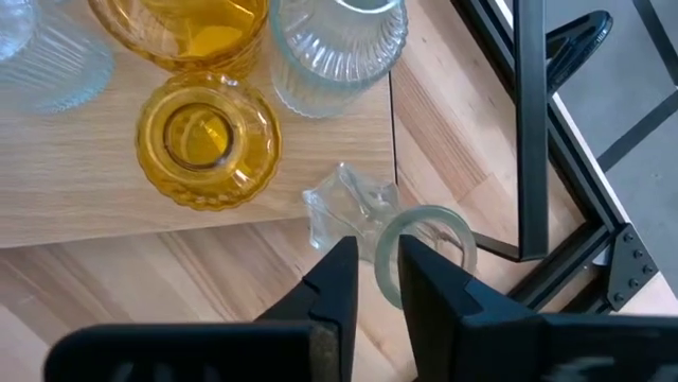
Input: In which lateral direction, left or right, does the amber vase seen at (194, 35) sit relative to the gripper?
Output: left
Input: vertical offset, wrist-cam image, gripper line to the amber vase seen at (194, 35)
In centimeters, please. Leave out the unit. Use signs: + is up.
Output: 6.6
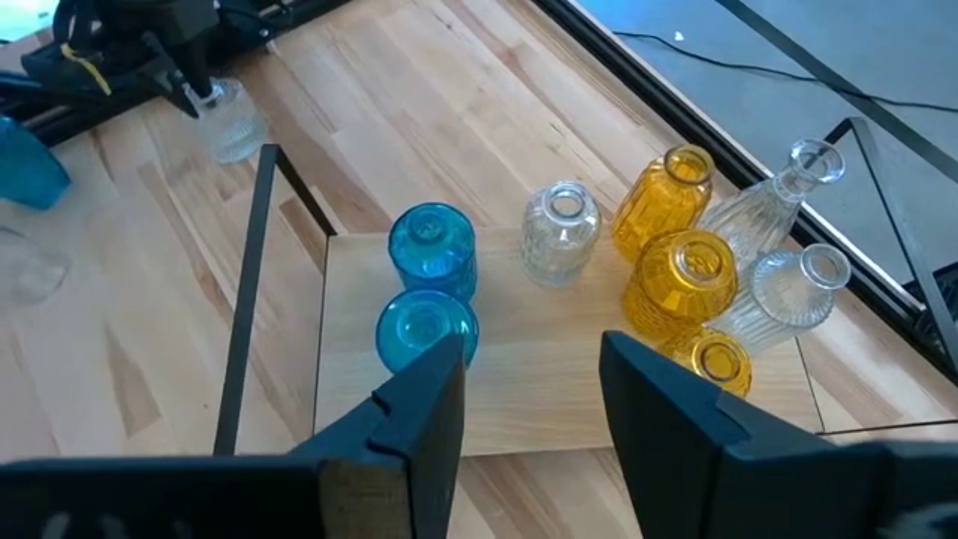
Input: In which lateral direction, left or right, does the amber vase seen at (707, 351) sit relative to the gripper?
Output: right
